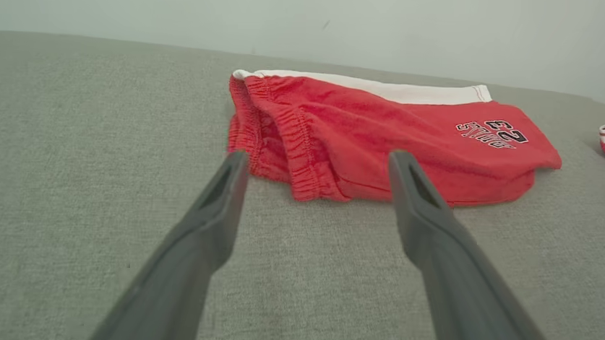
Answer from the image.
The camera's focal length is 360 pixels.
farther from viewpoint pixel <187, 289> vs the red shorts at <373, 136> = red shorts at <373, 136>
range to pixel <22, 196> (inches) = 8.2
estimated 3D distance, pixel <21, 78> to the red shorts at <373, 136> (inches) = 11.8
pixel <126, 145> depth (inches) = 9.9
